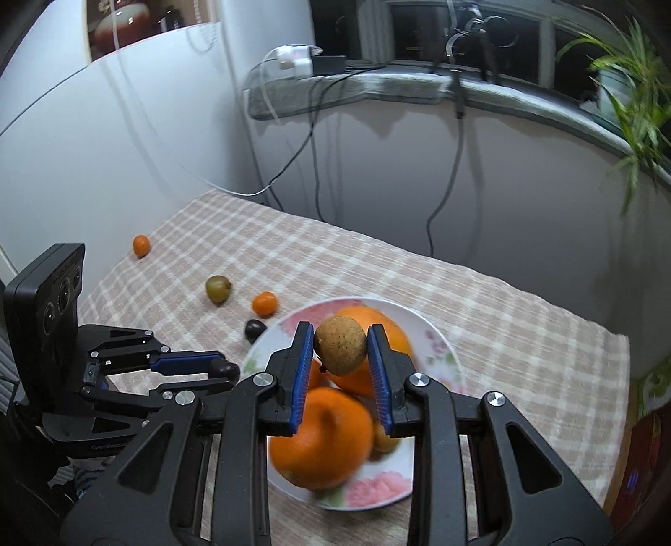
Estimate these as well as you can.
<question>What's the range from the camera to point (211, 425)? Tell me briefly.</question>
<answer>2.4 inches.</answer>
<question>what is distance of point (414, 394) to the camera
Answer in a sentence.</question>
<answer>Point (414, 394) sits about 2.9 inches away.</answer>
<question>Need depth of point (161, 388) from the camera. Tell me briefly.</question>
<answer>4.9 inches or so.</answer>
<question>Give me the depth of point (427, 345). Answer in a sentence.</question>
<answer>Its depth is about 7.8 inches.</answer>
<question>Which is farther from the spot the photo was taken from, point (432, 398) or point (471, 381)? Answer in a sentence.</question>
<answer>It's point (471, 381).</answer>
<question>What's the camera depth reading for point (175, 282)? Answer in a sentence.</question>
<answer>I'd estimate 12.7 inches.</answer>
